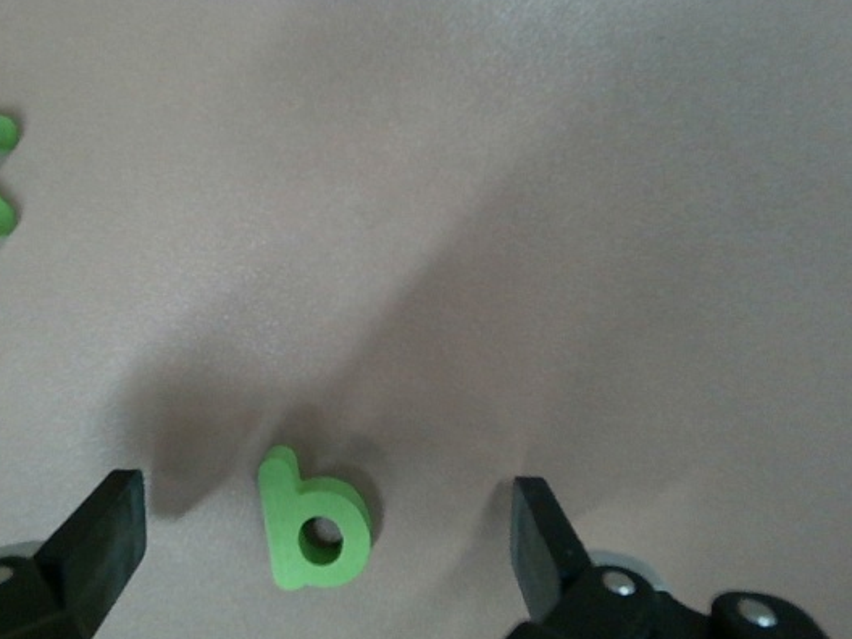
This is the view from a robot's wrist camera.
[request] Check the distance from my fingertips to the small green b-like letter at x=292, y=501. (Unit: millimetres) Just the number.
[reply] 23
